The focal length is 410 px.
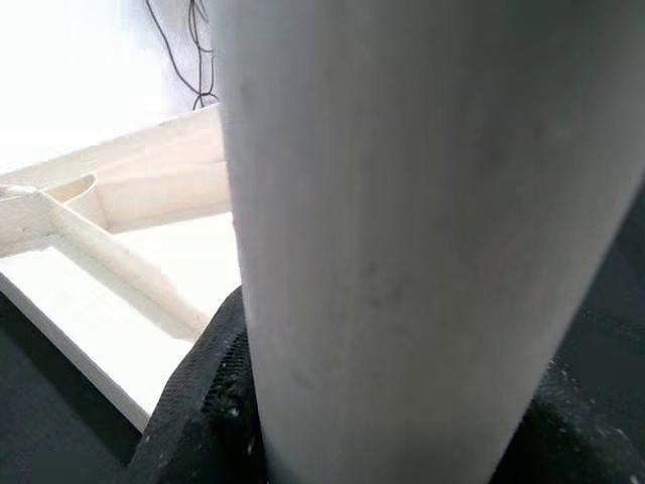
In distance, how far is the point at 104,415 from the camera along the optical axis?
0.608 ft

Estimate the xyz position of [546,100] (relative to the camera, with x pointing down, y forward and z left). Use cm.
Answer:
(-1.3, 3.7, -2.0)

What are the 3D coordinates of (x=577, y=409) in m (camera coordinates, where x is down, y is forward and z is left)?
(0.025, 0.060, -0.037)

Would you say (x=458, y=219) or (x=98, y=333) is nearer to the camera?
(x=458, y=219)

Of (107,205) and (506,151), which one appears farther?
(107,205)

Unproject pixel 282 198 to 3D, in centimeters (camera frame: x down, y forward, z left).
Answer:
(-0.5, 4.5, 0.5)

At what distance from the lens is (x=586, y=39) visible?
0.04 metres

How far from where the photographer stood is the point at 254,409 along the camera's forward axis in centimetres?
6.0

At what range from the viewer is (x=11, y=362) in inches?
8.05

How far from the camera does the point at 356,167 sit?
0.04 metres

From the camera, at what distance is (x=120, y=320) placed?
212mm

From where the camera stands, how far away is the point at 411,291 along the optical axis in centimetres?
4.6

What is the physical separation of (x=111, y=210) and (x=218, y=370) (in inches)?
11.30

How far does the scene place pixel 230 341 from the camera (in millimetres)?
67

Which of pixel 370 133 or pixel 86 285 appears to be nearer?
pixel 370 133

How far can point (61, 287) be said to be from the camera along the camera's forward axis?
226 mm

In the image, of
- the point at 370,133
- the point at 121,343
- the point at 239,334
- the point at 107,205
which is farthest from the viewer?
the point at 107,205

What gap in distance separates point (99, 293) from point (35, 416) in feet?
0.21

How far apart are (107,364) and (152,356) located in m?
0.02

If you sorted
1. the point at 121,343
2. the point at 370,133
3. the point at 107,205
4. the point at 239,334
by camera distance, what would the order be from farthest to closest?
the point at 107,205
the point at 121,343
the point at 239,334
the point at 370,133

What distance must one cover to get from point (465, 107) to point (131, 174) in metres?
0.33

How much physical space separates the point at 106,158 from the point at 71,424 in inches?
7.82
